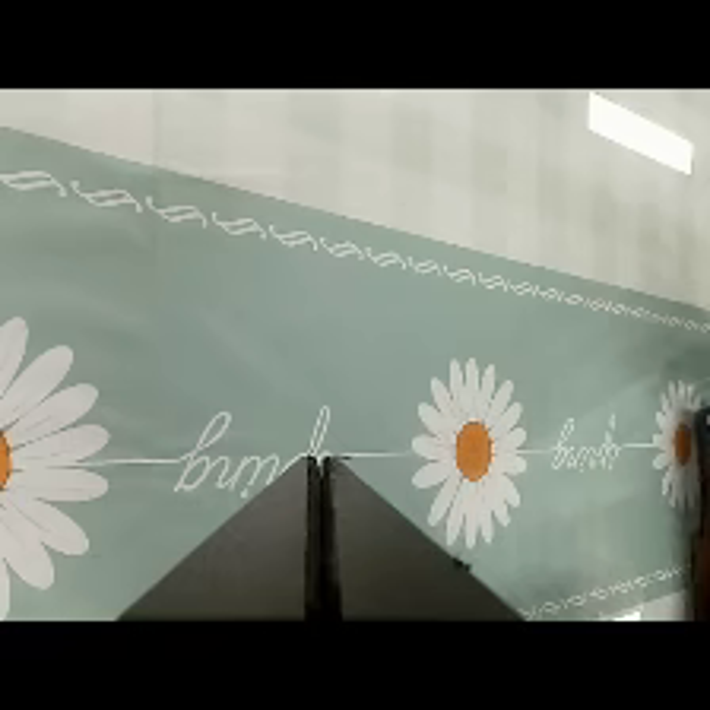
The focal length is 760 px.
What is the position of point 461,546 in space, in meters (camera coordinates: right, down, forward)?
(0.082, 0.114, 0.483)

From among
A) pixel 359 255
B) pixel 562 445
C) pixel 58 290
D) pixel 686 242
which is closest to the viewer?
pixel 58 290

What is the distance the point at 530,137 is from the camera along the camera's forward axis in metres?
0.558

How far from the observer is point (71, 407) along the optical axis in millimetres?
314

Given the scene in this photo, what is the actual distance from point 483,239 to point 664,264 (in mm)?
279

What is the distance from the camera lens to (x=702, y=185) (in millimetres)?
766

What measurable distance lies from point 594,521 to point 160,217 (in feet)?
1.392

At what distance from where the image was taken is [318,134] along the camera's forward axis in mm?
413

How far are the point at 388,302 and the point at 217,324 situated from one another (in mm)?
122

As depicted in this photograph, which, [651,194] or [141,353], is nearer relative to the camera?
[141,353]

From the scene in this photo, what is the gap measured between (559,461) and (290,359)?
26.8cm

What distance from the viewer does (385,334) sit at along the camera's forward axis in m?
0.444

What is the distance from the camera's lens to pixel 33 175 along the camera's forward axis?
0.308 meters

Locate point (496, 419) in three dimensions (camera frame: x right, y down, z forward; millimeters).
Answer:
(111, 36, 515)

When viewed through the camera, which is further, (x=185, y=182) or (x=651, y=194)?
(x=651, y=194)

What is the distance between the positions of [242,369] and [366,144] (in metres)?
0.158

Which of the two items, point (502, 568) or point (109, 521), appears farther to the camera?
point (502, 568)

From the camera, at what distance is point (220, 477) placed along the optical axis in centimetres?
36.1

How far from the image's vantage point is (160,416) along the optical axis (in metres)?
0.341

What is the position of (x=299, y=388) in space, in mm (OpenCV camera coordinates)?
(-16, 11, 397)

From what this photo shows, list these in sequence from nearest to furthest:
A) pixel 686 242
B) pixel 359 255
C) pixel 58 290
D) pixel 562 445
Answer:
1. pixel 58 290
2. pixel 359 255
3. pixel 562 445
4. pixel 686 242

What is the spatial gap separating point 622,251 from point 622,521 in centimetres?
22.7

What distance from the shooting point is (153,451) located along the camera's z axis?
13.32 inches
